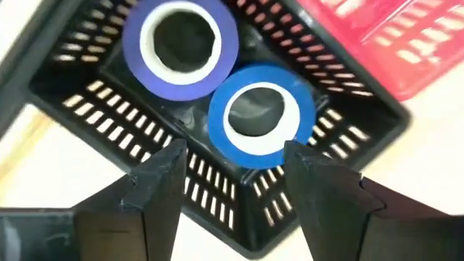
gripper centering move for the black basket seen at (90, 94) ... left 7.9 cm, up 1.0 cm
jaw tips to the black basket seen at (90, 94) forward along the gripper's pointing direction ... 5.4 cm
